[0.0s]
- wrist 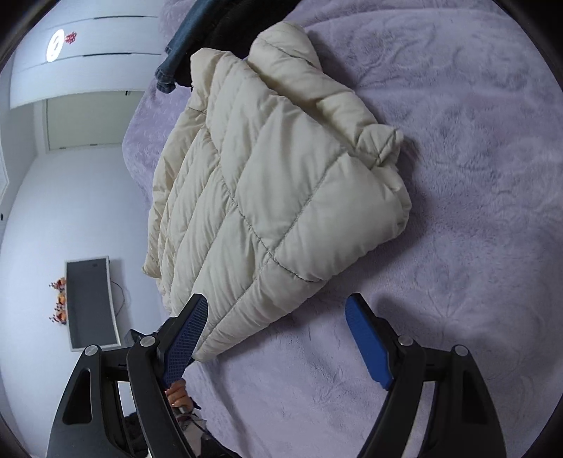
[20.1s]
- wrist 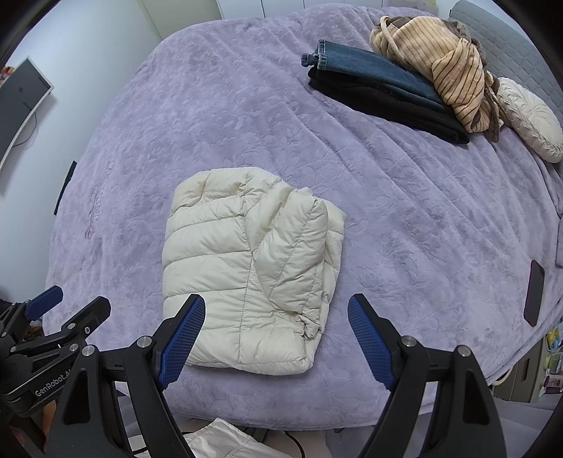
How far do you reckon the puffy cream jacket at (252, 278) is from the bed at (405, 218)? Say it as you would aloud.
two hundred forty-five millimetres
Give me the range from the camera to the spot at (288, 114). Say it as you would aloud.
four hundred eight millimetres
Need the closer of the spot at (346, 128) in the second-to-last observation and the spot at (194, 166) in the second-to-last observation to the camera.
the spot at (346, 128) in the second-to-last observation
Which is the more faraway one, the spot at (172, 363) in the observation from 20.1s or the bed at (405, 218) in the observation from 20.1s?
the bed at (405, 218) in the observation from 20.1s
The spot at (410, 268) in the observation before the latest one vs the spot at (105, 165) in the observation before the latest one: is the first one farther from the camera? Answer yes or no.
no
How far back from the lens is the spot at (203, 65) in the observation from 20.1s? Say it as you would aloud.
five hundred forty-eight millimetres
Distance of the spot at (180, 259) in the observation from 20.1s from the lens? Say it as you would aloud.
two hundred forty-nine millimetres
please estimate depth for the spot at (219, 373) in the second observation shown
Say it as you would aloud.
two hundred fifty-two millimetres
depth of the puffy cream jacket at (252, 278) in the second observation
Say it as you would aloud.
two hundred thirty-seven millimetres
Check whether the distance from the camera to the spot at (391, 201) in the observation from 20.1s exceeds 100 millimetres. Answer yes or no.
yes
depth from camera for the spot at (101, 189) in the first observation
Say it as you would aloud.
one thousand four hundred ninety-nine millimetres
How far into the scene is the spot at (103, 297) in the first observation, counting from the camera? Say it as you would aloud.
one thousand one hundred twenty-nine millimetres
